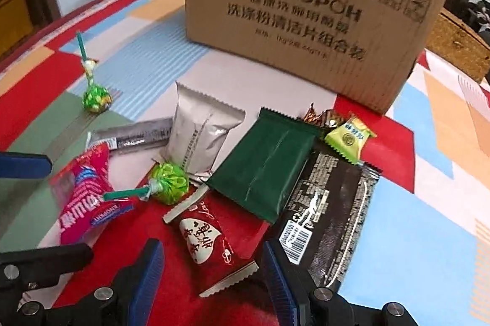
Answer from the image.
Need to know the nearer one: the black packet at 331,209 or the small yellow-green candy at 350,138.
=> The black packet.
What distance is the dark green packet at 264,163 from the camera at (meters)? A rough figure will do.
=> About 0.17 m.
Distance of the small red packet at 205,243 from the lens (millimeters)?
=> About 135 mm.
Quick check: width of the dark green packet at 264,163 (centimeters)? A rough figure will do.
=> About 5 cm.
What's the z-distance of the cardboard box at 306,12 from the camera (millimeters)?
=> About 175 mm.
